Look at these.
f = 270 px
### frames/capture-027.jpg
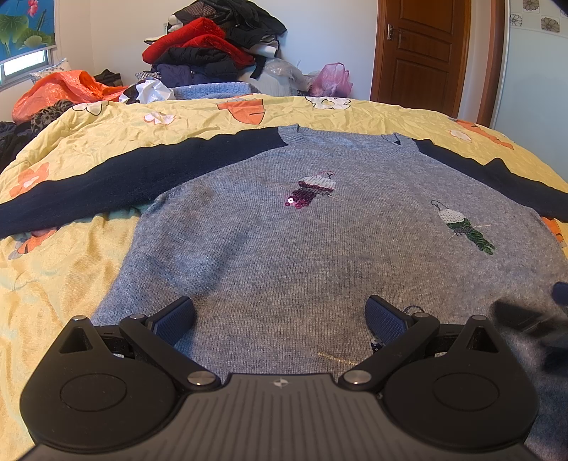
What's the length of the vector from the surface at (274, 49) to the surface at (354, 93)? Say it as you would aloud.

eighty-five centimetres

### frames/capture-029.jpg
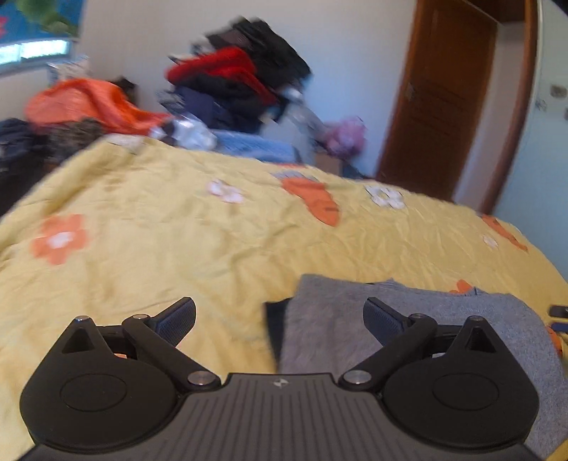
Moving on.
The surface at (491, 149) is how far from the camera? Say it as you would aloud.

one hundred seventy-two centimetres

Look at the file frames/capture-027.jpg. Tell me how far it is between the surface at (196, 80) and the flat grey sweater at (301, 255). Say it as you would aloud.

one hundred forty-seven centimetres

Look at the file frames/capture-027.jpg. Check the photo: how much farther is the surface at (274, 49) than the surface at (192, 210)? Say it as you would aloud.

one hundred twenty-five centimetres

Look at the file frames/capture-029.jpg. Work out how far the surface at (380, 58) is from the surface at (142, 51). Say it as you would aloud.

two hundred seven centimetres

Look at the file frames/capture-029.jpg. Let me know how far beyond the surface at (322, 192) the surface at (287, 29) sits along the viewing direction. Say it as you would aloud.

one hundred fifteen centimetres

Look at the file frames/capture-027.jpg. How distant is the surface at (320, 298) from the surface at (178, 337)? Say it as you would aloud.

eight centimetres

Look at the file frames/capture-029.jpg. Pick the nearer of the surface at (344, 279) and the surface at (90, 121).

the surface at (344, 279)

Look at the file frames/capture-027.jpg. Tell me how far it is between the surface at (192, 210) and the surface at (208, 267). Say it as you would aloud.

six centimetres

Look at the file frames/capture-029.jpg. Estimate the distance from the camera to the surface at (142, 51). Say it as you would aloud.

one hundred seventy-three centimetres

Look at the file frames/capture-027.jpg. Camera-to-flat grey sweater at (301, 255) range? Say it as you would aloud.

seventeen centimetres

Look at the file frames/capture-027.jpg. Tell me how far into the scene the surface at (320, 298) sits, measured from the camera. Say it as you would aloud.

fifteen centimetres

